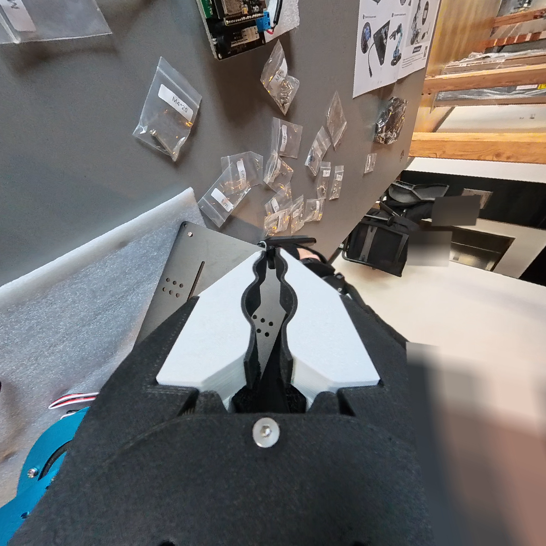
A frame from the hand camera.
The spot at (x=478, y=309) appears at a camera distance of 232.6 cm.
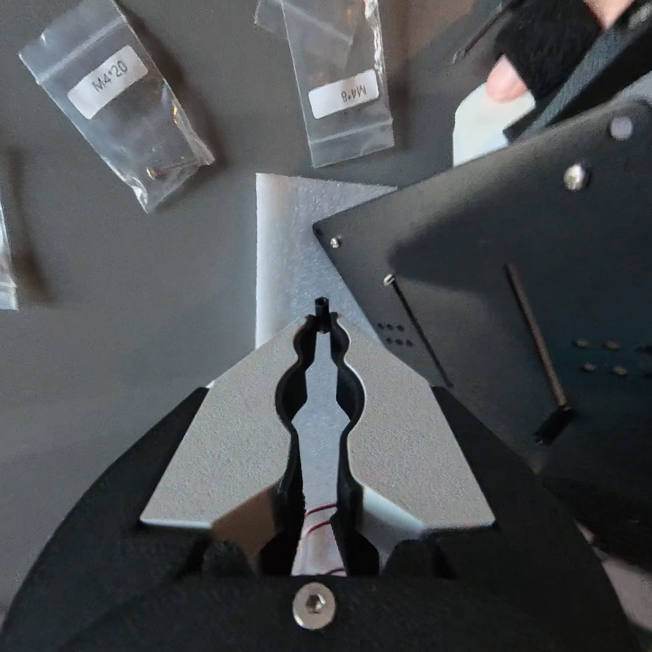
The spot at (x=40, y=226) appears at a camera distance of 15.6 cm.
